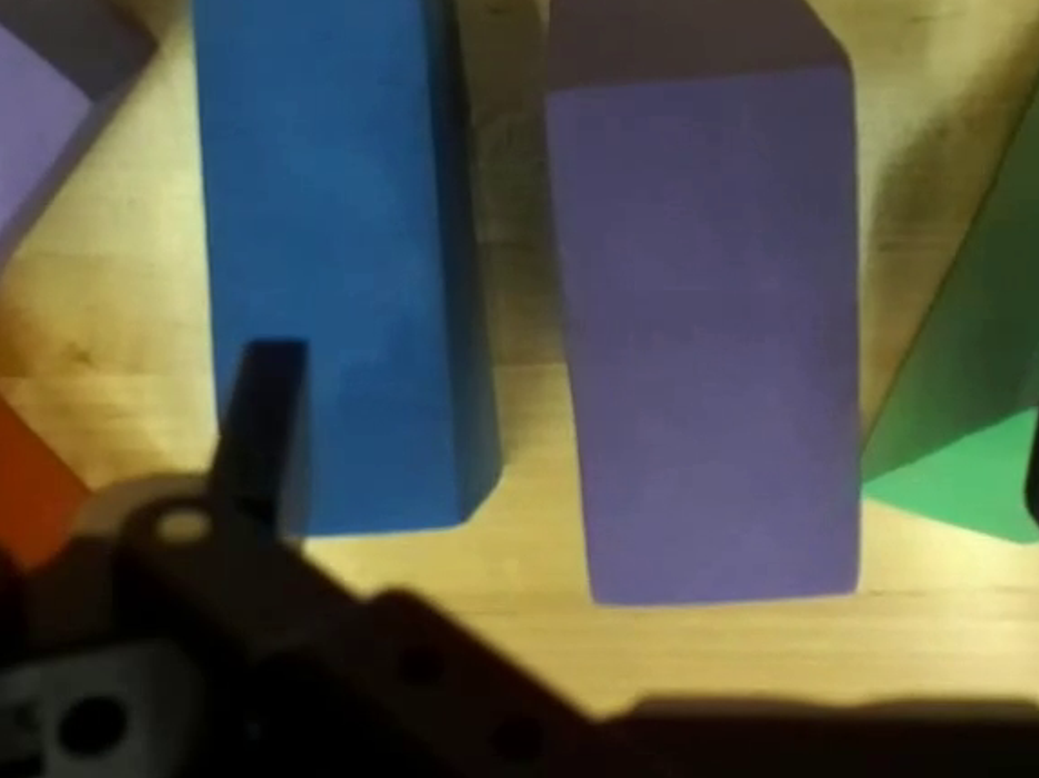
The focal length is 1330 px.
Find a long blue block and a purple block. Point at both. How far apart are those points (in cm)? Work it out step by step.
Long blue block: at (330, 68), depth ~ 20.0 cm
Purple block: at (700, 126), depth ~ 15.8 cm
Gap across the image ~ 4.9 cm
Depth gap = 20.0 - 15.8 = 4.2 cm
Straight-line distance = sqrt(gap across the image**2 + depth gap**2) = sqrt(4.9**2 + 4.2**2) = 6.5 cm
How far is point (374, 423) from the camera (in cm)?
19.6
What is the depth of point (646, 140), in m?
0.16
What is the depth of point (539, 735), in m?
0.08
